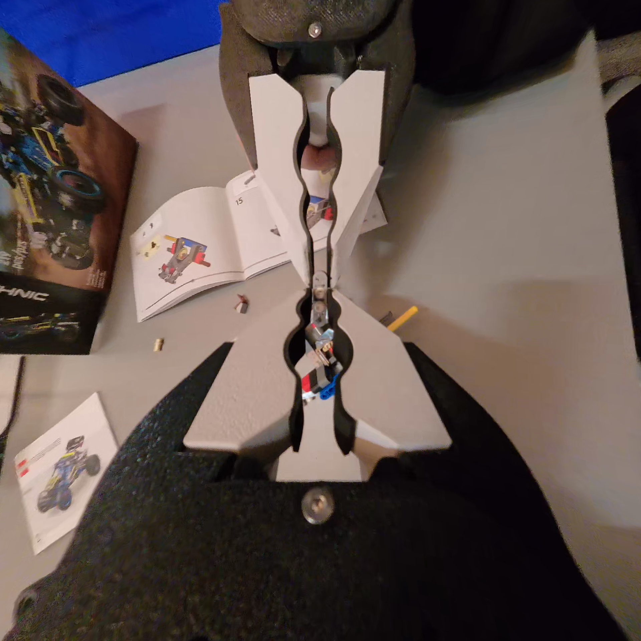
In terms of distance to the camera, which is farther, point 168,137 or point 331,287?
point 168,137

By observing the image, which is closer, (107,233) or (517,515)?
(517,515)

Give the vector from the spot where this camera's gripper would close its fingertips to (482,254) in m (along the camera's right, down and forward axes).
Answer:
(0.119, -0.034, 0.044)

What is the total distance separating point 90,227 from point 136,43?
0.229 metres

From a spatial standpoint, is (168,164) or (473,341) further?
(168,164)

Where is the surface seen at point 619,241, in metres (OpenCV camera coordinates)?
(0.194, -0.051, 0.175)

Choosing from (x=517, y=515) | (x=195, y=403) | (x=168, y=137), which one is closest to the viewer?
(x=517, y=515)

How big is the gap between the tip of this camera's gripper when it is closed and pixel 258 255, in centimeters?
11.9

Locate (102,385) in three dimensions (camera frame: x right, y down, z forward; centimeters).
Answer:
(-23.0, 6.8, 28.5)

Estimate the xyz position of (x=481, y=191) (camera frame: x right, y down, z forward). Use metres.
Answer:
(0.122, -0.098, 0.204)

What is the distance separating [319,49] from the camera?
0.413ft

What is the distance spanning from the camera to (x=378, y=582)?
41 mm

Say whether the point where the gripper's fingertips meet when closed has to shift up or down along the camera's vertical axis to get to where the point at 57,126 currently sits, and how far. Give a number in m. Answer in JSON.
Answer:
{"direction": "up", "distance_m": 0.165}

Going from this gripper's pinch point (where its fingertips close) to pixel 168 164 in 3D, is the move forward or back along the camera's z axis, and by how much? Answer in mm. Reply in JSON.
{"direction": "forward", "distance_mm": 152}

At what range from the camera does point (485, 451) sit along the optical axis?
6.3 centimetres

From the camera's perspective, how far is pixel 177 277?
25.2 cm

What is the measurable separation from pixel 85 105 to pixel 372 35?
30.8 cm

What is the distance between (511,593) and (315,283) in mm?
126

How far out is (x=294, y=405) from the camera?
7.3 cm

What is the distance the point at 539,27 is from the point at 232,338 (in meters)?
0.318

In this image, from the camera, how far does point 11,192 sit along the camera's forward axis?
0.222 meters

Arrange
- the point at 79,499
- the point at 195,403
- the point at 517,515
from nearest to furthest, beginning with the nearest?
the point at 517,515 < the point at 195,403 < the point at 79,499

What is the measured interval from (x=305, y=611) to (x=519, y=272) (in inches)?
8.65

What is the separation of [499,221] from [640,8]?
18.4cm

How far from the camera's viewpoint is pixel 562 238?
0.184 m

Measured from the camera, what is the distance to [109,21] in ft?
0.952

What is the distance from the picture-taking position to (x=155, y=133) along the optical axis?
1.045 ft
